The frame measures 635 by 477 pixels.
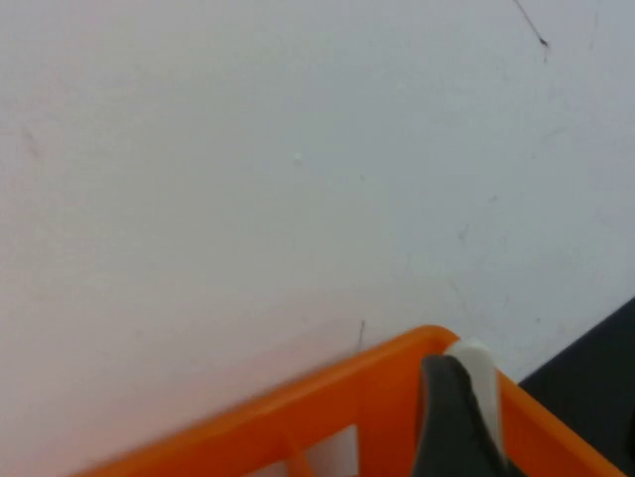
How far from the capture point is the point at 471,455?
2.99 inches

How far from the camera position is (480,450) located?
0.077 metres

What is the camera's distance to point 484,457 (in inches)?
2.98

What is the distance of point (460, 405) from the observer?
0.088 metres

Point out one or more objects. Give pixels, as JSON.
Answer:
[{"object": "white utensil", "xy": [478, 369]}]
